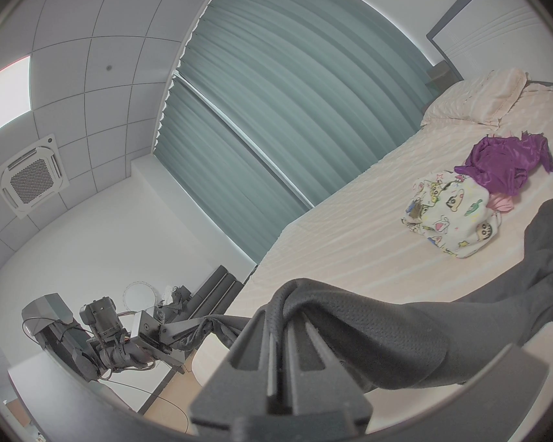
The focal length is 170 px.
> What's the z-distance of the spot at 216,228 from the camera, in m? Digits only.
2.774
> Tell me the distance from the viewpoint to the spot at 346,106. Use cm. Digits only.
121.5
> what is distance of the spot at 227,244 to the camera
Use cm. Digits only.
276.8
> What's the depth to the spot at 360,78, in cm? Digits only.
103.7
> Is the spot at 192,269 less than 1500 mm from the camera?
No.
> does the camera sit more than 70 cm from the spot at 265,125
Yes.
